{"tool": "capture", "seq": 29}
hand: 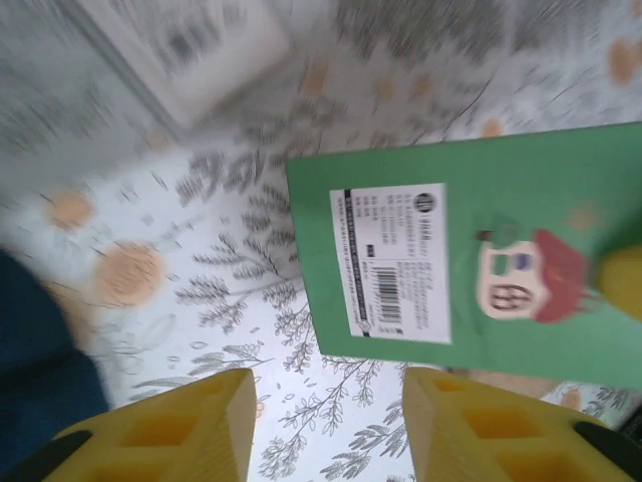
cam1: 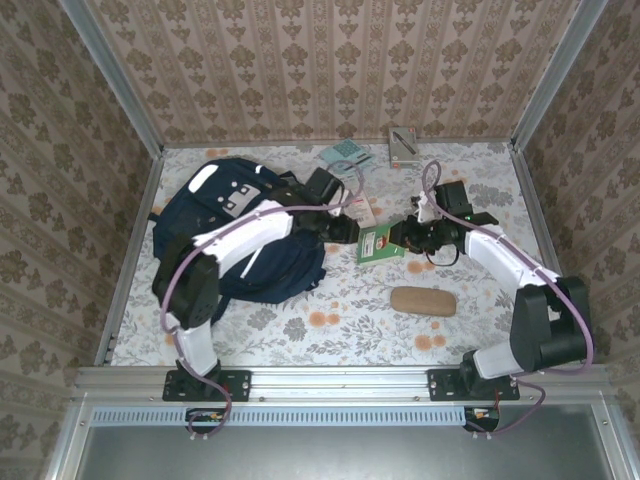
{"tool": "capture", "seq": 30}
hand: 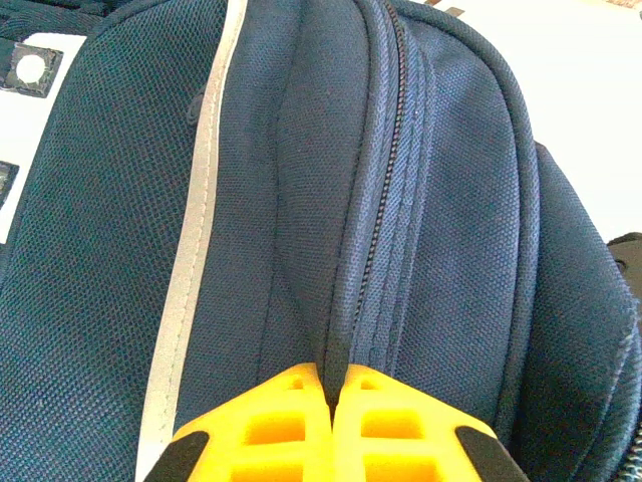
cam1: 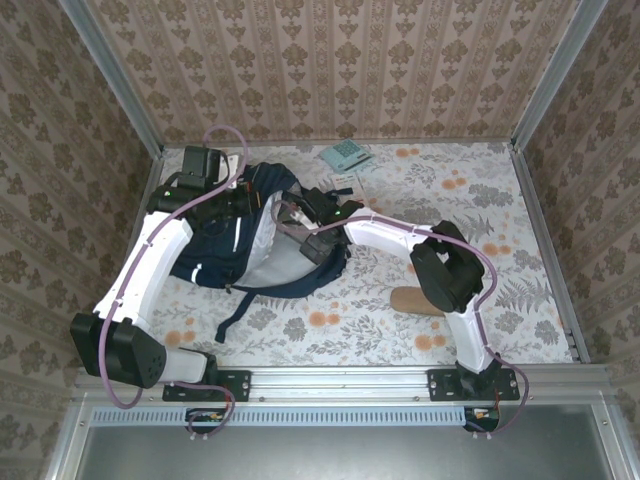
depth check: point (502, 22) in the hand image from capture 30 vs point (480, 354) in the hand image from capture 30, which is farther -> point (502, 22) in the hand image from capture 30
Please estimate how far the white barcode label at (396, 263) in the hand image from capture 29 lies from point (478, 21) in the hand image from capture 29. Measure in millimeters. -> 217
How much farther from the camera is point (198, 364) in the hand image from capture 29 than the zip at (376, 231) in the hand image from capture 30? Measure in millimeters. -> 108
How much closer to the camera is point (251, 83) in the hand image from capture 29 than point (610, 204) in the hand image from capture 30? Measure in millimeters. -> 325
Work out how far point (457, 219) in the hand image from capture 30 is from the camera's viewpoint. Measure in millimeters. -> 103
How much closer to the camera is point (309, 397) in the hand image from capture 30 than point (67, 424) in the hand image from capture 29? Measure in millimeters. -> 62
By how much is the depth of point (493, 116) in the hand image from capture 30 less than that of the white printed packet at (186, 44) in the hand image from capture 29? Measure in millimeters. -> 70
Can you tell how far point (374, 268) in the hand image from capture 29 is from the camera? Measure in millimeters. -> 150
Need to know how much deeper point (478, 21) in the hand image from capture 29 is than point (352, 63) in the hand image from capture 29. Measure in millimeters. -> 40
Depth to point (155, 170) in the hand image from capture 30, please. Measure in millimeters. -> 125
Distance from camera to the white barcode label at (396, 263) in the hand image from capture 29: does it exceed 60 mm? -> Yep
